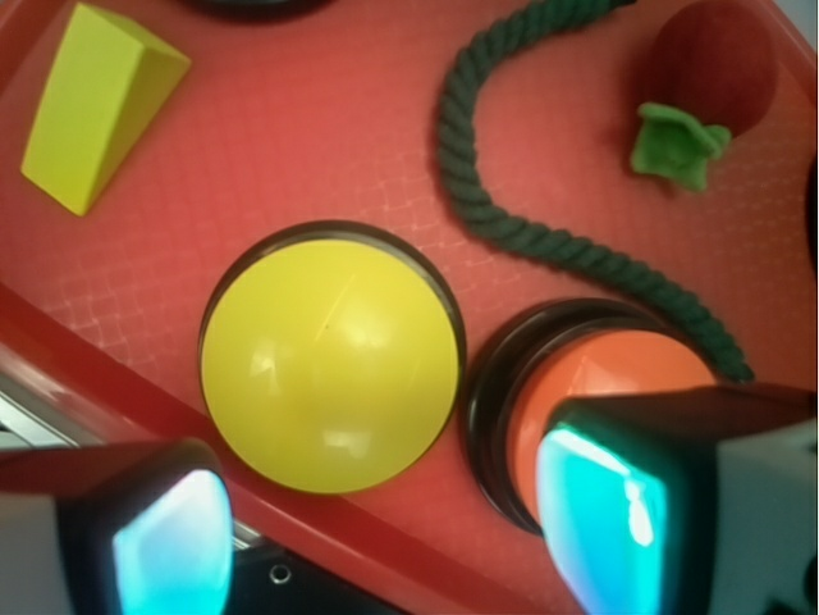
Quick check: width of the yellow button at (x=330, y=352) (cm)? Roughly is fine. Approx. 7 cm.
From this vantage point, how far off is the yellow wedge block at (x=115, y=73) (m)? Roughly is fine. Approx. 0.12 m.
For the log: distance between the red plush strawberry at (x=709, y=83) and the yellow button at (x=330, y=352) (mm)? Approx. 141 mm.
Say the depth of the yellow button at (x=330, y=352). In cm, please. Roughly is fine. Approx. 11 cm.
